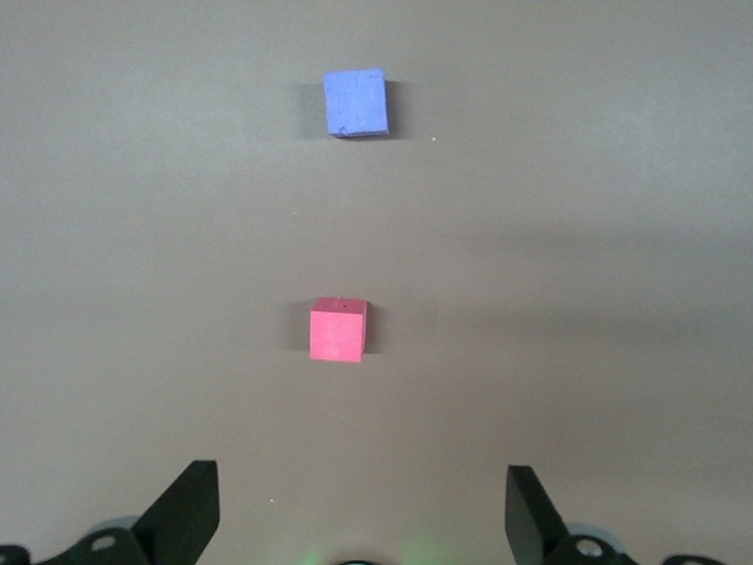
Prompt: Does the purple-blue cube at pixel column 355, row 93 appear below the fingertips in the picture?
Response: no

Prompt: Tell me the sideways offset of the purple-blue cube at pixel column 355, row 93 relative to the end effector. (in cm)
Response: 2.9 centimeters to the left

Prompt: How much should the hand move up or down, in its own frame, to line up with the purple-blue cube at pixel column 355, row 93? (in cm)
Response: 24.9 centimeters up

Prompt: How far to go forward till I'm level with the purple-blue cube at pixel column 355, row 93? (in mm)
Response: 352 millimeters

